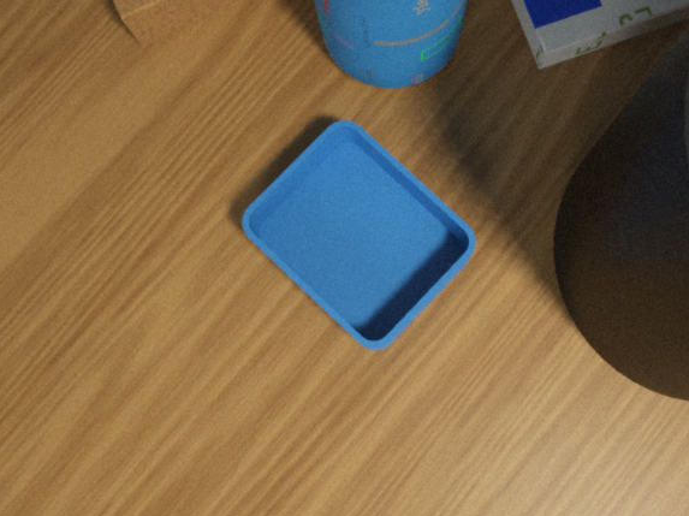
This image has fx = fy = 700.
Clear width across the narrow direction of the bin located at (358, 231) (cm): 5
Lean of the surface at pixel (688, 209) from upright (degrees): 0
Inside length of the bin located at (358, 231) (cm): 6
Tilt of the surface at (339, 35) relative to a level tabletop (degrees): 90
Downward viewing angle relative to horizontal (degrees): 79
